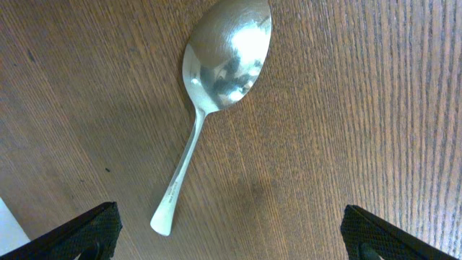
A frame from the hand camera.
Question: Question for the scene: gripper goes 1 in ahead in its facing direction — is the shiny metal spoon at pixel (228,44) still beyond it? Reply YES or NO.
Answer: YES

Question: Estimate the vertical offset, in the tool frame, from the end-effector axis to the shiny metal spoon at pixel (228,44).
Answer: up: 2.4 in

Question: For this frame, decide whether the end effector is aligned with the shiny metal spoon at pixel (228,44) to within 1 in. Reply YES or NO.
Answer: NO

